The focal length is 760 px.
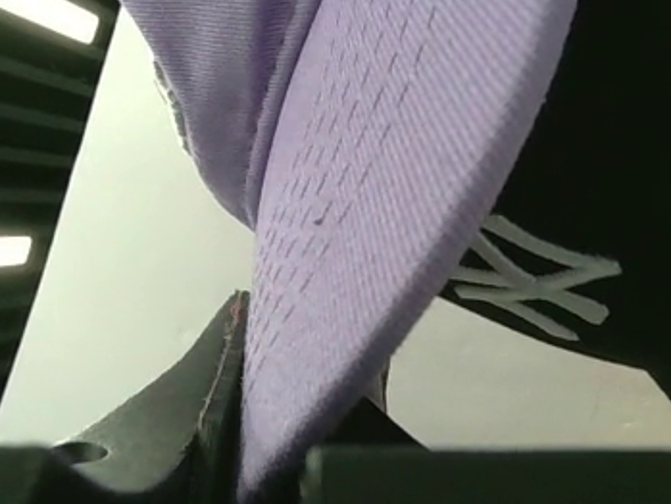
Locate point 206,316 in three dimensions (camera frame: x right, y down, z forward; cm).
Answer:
(-15.6, 7.7, 90.5)

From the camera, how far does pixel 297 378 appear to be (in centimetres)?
8.9

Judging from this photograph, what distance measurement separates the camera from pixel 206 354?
10.9 cm

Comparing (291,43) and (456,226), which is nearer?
(456,226)

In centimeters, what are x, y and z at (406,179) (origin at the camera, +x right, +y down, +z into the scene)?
(0.7, -0.8, 8.1)

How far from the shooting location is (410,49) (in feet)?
0.28

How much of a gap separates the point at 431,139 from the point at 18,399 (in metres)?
1.03

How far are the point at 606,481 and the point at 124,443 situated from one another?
2.15 inches

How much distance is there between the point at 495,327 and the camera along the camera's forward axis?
86.3 centimetres

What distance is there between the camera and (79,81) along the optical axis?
9.582ft

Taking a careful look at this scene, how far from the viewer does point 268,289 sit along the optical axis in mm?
106

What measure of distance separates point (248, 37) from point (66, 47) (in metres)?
2.92

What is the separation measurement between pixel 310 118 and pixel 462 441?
32.27 inches

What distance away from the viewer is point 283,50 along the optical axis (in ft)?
0.40

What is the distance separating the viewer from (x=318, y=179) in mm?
101

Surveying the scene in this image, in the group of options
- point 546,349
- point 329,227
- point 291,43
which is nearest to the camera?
point 329,227

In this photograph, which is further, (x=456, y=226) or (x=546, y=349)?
(x=546, y=349)
